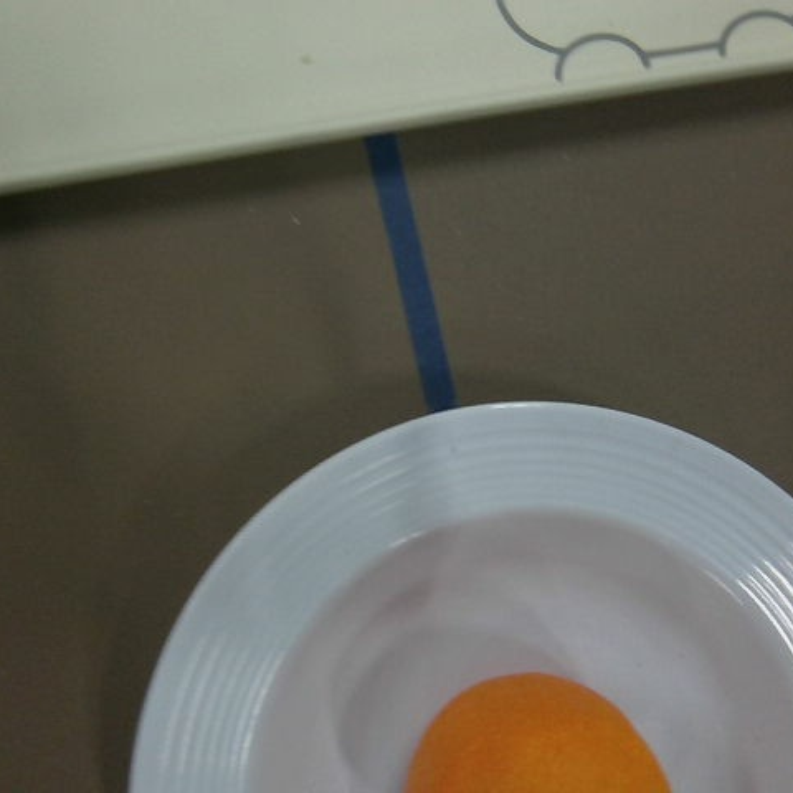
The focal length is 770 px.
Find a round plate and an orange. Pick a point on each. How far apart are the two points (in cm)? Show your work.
Round plate: at (593, 546), depth ≈ 22.1 cm
Orange: at (519, 734), depth ≈ 19.4 cm
Gap across the image ≈ 4.9 cm
Depth gap = 22.1 - 19.4 = 2.7 cm
Straight-line distance = √(gap across the image² + depth gap²) = √(4.9² + 2.7²) = 5.6 cm
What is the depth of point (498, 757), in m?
0.190
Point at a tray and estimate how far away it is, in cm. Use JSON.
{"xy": [2, 94], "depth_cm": 23.8}
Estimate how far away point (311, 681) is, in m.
0.215
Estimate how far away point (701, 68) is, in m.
0.246
